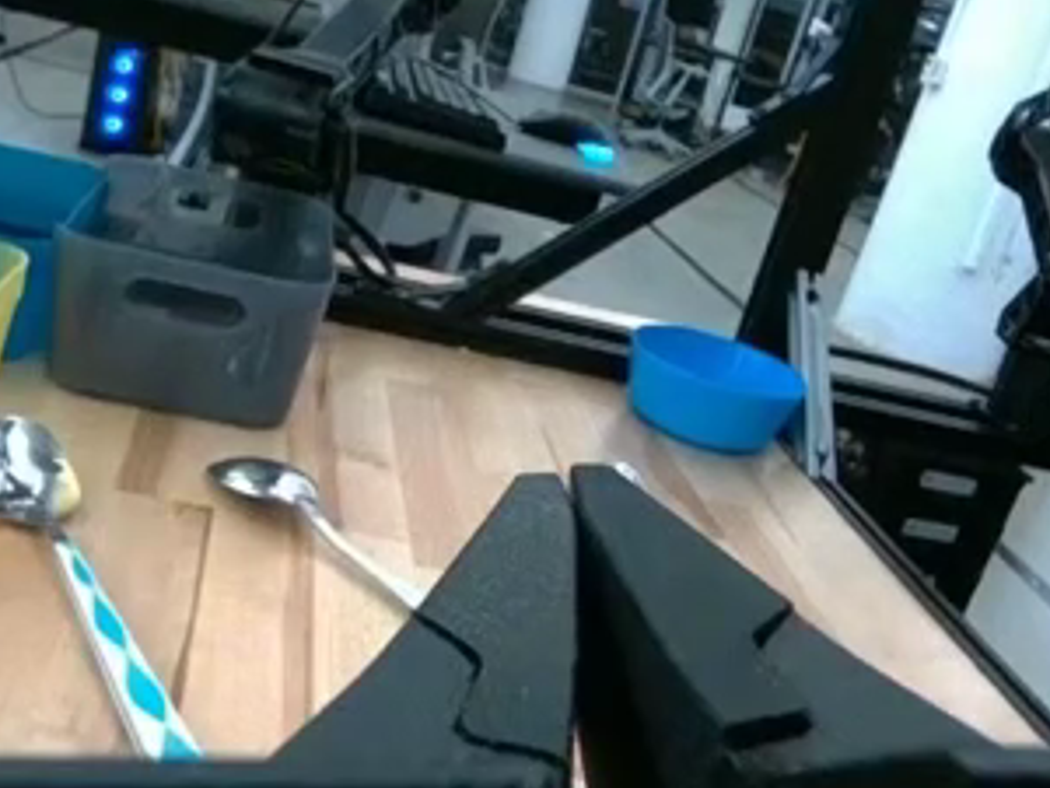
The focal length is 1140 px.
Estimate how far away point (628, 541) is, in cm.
8.8
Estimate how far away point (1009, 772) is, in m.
0.04
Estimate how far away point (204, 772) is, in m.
0.04
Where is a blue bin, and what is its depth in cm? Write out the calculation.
Location: (719, 408)
Edges: (632, 366), (784, 417)
Apparent size = √((784 - 632)² + (417 - 366)²) = 160 px
Real size ≈ 10.0 cm
Distance from the camera = focal length · real size / apparent size = 1140 · 10.0 / 160 = 71.2 cm
